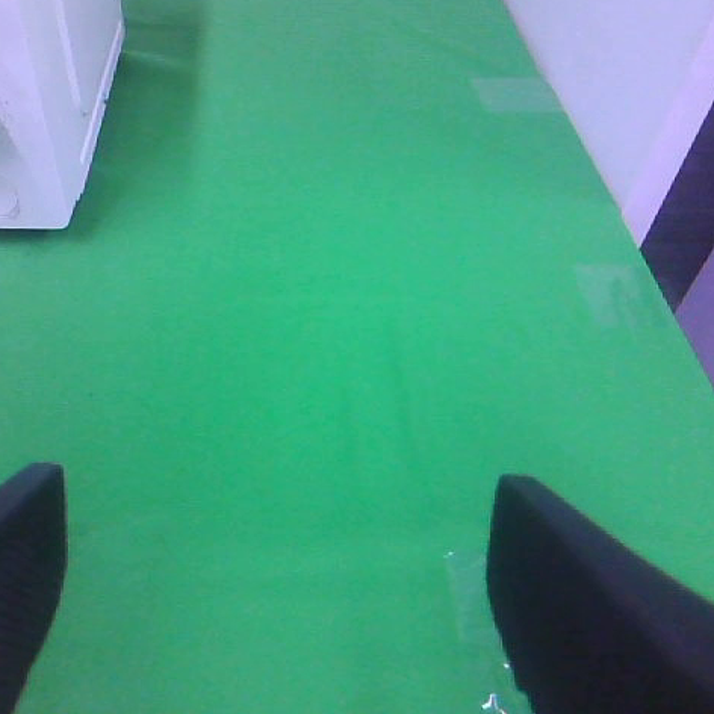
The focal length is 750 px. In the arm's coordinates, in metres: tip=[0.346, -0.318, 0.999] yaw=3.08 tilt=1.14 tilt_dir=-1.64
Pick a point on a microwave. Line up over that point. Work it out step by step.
Microwave: pixel (0, 103)
Going straight down, the gripper lands: below the image
Gap right in the image ~ -0.156 m
Gap up in the image ~ 0.338 m
Image right, in the arm's axes = (cos(yaw), sin(yaw)) = (cos(3.08), sin(3.08)) = (-0.998, 0.062)
Image up, in the arm's axes = (-sin(yaw), cos(yaw)) = (-0.062, -0.998)
Move = gap right * image right + gap up * image up = -0.156 * (-0.998, 0.062) + 0.338 * (-0.062, -0.998) = (0.135, -0.347) m
New position = tip + move = (0.346, -0.318) + (0.135, -0.347) = (0.481, -0.665) m
Distance to move = sqrt(0.135**2 + (-0.347)**2) = 0.372 m
Already lined up (within 0.02 m)? 0.372 >= 0.02, so no
